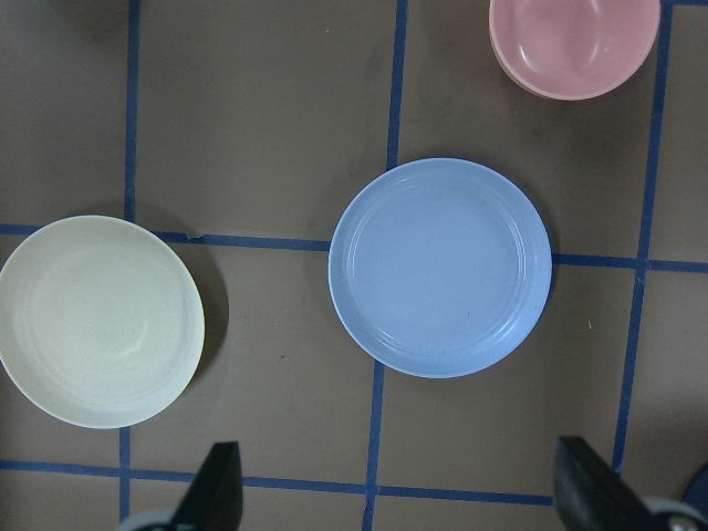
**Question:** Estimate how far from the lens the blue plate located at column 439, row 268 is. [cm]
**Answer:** The blue plate located at column 439, row 268 sits about 48.3 centimetres away.

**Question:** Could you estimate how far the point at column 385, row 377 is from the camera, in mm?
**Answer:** Around 499 millimetres.

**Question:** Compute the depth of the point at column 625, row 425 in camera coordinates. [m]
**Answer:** About 0.498 metres from the camera.

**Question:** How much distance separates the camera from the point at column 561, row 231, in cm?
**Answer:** The depth is 48.3 centimetres.

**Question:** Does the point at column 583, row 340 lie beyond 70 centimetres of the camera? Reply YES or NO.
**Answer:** NO.

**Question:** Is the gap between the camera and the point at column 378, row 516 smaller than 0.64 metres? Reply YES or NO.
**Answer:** YES.

